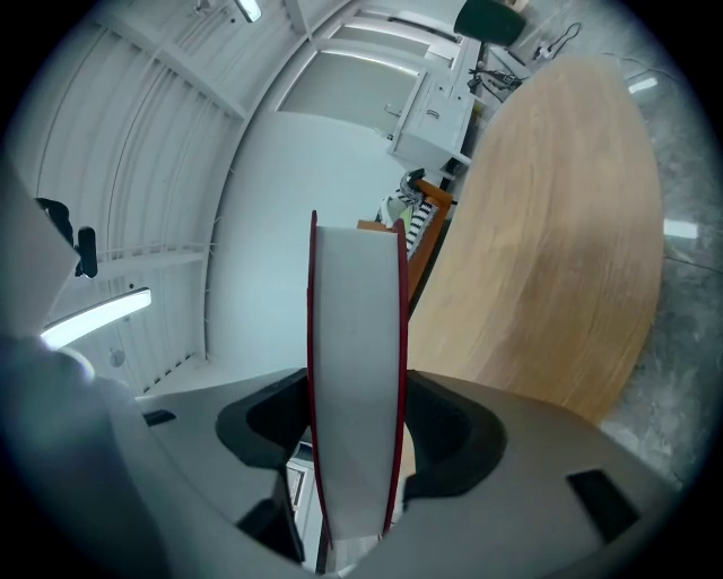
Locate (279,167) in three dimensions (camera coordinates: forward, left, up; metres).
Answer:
(1.734, 0.965, 1.440)

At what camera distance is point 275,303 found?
2.168 m

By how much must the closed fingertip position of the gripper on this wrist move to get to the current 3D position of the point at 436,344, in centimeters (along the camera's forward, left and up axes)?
(24.1, -18.1, -7.8)

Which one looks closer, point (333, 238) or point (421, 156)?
point (333, 238)

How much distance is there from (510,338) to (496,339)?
2.4 cm

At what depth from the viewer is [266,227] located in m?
1.930

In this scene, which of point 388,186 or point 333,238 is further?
point 388,186

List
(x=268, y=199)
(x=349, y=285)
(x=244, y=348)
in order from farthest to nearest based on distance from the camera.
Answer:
(x=244, y=348)
(x=268, y=199)
(x=349, y=285)

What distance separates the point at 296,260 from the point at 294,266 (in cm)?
7.8

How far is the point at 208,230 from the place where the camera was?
5.890 ft

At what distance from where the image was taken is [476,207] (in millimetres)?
353

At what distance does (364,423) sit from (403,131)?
1.907m

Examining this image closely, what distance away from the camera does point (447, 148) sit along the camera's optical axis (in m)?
1.220

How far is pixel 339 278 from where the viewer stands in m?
0.087

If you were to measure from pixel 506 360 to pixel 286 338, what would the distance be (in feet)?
8.338

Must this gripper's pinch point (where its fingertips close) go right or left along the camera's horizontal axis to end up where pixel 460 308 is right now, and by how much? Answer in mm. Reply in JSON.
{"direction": "right", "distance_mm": 213}

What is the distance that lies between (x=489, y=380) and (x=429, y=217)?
4.049 feet

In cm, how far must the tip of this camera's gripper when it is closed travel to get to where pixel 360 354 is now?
3.0

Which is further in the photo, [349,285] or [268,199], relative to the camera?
[268,199]

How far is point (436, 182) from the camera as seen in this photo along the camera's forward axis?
68.04 inches

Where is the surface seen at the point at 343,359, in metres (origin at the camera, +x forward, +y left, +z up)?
(0.082, 0.007, -0.038)

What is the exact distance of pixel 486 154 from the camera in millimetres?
337

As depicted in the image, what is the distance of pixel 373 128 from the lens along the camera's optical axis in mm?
1573

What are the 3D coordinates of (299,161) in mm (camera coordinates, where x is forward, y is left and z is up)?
(1711, 698, 1485)

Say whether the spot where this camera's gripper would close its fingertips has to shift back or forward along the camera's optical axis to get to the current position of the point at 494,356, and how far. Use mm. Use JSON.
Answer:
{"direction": "forward", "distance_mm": 86}

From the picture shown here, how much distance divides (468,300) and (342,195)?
1880mm

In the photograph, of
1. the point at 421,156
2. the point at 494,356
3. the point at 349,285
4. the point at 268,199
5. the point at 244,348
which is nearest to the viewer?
the point at 349,285
